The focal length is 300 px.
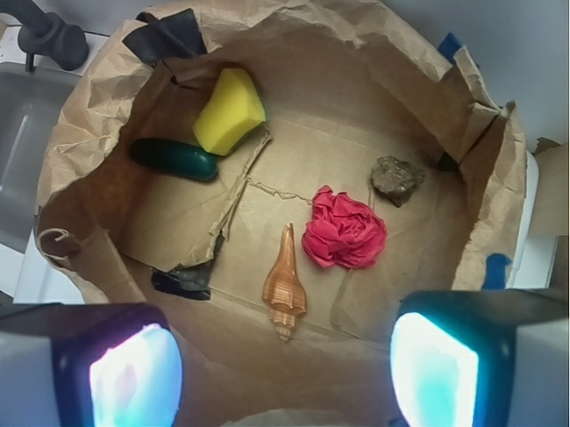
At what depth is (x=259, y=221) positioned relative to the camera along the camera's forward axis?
23.7 cm

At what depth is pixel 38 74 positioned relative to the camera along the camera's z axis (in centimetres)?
28.2

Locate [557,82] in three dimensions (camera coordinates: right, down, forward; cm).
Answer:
(18.9, -8.9, 16.8)

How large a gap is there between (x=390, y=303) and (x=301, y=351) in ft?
0.26

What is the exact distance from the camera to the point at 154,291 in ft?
0.72

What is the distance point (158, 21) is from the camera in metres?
0.15

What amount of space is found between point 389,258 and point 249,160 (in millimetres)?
137

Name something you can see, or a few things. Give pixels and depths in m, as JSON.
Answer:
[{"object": "crumpled red cloth", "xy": [344, 230], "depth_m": 0.196}, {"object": "dark-brown rock", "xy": [397, 180], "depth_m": 0.210}, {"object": "shell", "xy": [286, 286], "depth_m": 0.211}, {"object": "yellow sponge", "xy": [229, 110], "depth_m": 0.206}, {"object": "brown paper bag", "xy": [88, 152], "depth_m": 0.146}]

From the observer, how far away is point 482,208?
0.434ft

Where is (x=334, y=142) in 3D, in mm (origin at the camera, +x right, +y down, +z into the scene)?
(52, -62, 244)

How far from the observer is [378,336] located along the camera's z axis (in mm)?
223

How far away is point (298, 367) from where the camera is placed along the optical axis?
0.20 meters

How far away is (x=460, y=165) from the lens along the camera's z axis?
0.599 ft

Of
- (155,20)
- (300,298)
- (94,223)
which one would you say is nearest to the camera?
(155,20)

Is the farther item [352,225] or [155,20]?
[352,225]

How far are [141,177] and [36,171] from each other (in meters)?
0.19

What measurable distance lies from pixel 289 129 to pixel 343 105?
4.8cm

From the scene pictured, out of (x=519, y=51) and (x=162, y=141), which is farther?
(x=162, y=141)
